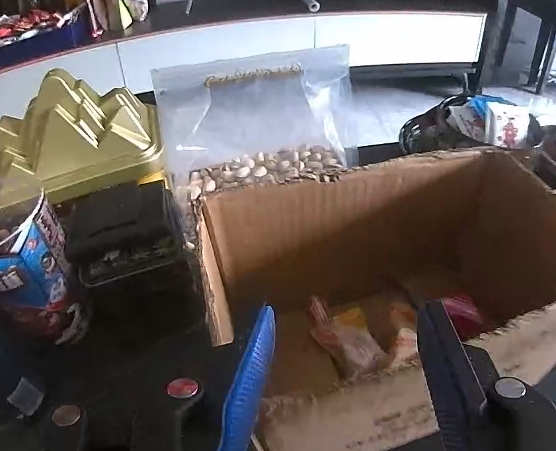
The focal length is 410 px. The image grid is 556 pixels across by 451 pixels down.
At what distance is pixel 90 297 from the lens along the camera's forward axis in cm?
34.2

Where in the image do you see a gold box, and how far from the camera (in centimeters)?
(80, 137), 35.8 centimeters

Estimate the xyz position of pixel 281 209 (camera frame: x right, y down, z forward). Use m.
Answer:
(0.003, -0.011, 0.274)

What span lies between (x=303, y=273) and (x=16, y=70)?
1287 millimetres

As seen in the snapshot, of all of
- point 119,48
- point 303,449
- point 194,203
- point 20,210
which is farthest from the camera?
point 119,48

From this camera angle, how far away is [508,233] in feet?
0.949

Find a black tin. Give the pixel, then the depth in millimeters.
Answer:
(126, 236), 337 millimeters

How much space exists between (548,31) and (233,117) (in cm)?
175.4

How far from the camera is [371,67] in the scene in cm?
133.7

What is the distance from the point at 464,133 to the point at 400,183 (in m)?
0.226

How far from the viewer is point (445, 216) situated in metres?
0.316

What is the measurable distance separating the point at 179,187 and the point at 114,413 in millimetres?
392

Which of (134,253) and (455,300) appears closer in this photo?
(455,300)

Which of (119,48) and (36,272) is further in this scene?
(119,48)

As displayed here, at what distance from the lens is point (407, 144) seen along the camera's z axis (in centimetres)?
52.0

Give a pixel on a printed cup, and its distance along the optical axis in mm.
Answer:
(20, 263), 271 mm

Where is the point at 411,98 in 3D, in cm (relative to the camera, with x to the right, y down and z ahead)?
(50.7, -49.5, 145.4)

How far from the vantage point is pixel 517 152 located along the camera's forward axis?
407 millimetres

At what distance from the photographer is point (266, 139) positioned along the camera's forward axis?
1.423 feet

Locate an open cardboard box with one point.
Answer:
[404, 216]

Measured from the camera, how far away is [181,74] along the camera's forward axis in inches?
14.57
